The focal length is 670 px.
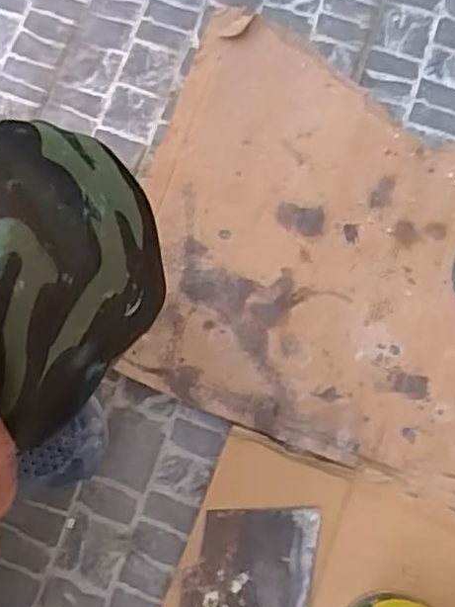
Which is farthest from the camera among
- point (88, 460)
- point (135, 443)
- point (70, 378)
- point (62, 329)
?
point (135, 443)

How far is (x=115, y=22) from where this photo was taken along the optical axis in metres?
0.708

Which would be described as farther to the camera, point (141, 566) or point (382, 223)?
point (382, 223)

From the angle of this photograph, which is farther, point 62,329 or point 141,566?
point 141,566

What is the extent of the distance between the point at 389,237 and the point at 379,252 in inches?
0.76

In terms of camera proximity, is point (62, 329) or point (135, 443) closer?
point (62, 329)

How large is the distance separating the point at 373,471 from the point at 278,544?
0.109 m

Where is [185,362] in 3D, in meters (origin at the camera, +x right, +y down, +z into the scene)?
(-0.042, 0.055, 0.634)

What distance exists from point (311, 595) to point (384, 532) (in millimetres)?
85

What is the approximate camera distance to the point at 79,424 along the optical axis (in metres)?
0.572

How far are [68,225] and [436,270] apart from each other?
1.696 ft

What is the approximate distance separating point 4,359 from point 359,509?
1.506ft

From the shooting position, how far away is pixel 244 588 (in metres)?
0.603

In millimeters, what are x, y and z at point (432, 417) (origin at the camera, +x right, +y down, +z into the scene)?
(188, 104, 650)

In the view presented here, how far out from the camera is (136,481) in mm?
629

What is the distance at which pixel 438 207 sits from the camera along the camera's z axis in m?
0.691

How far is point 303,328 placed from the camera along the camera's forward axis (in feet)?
2.136

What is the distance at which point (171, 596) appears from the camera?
603 millimetres

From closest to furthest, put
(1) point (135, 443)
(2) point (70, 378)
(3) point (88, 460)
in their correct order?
1. (2) point (70, 378)
2. (3) point (88, 460)
3. (1) point (135, 443)

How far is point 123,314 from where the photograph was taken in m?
0.261

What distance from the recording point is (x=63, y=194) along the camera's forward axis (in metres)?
0.237

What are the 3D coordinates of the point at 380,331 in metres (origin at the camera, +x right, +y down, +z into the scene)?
(0.144, 0.026, 0.661)

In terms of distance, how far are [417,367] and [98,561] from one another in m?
0.347
